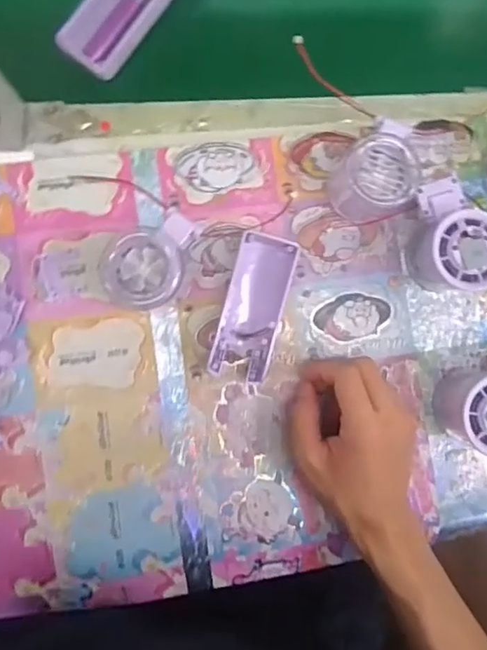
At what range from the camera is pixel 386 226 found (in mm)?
446

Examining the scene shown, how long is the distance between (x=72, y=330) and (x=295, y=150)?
22.4 cm

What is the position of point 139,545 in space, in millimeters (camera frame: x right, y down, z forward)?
(-78, 163, 437)

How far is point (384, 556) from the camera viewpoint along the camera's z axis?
1.328 ft

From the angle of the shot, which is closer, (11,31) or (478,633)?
(478,633)

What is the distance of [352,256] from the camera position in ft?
1.463

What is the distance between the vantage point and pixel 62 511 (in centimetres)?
42.8

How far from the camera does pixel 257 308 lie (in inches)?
16.71

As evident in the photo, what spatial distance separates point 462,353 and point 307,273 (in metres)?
0.140

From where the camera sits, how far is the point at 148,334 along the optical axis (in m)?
0.432

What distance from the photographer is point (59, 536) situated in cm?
42.8

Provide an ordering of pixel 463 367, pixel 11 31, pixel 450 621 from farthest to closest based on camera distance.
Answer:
1. pixel 11 31
2. pixel 463 367
3. pixel 450 621

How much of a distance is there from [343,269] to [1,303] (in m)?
0.260

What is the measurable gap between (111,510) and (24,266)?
0.193 m

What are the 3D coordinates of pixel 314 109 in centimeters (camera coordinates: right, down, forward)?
(6.0, -18.1, 45.3)

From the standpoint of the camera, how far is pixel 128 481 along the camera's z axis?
0.432 meters

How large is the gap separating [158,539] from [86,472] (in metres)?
0.074

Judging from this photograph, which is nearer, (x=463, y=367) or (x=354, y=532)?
(x=354, y=532)

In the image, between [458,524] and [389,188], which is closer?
[389,188]

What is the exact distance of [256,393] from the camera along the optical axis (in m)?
0.442

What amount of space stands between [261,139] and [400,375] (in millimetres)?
218

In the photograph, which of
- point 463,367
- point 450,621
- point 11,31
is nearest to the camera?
point 450,621

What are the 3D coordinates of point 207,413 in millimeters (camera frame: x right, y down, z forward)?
(-27, 66, 437)
